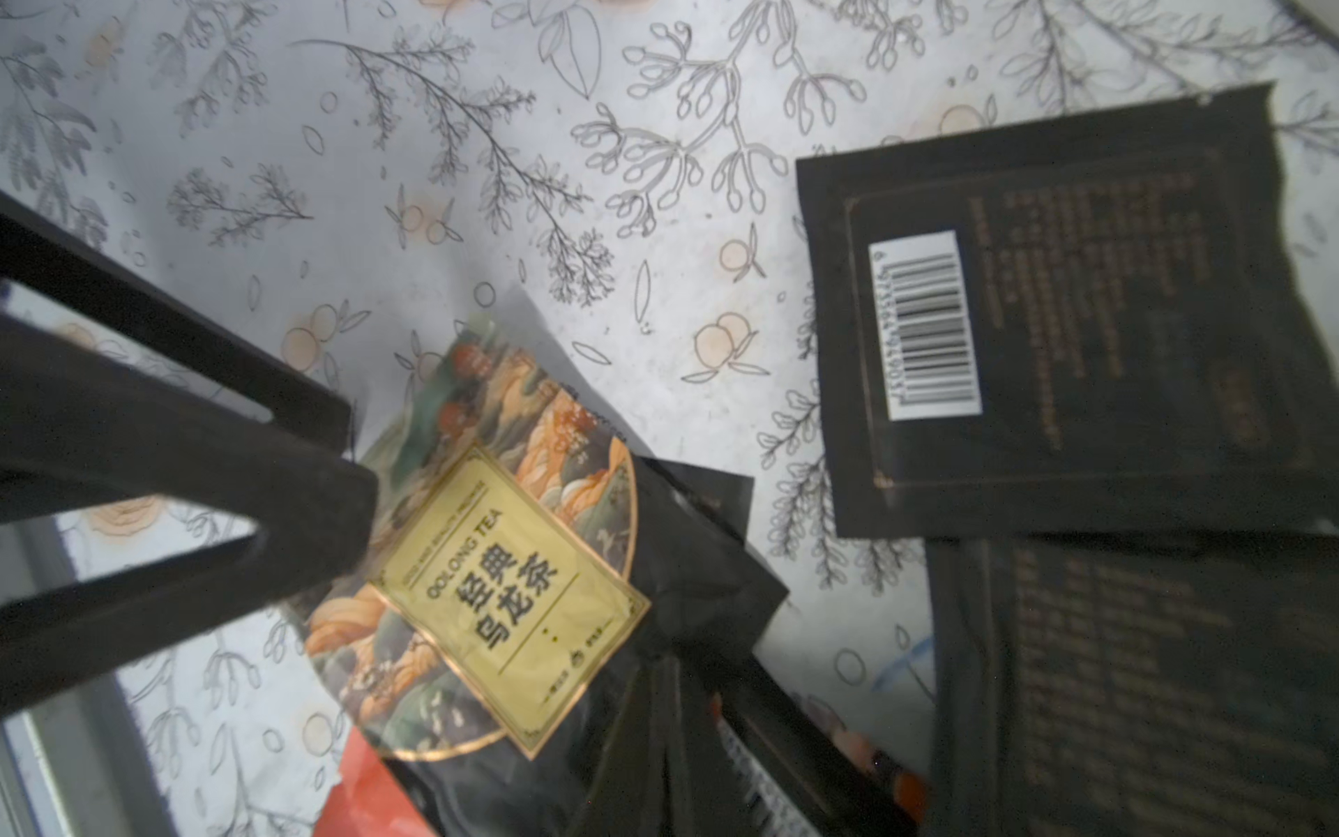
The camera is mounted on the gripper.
Query: Before the grasp: does the tan label fit within a 11 cm grip aperture? Write 1 for yes and 0 for no.
Result: 1
Query: Estimate the physical length of the barcode @ (x=932, y=385) from the picture. (Unit: centimeters) Leave out the unit.
Result: 3.6
Query: Estimate depth: the barcode @ (x=932, y=385). (Unit: centimeters) Leave out the unit.
Result: 9.2
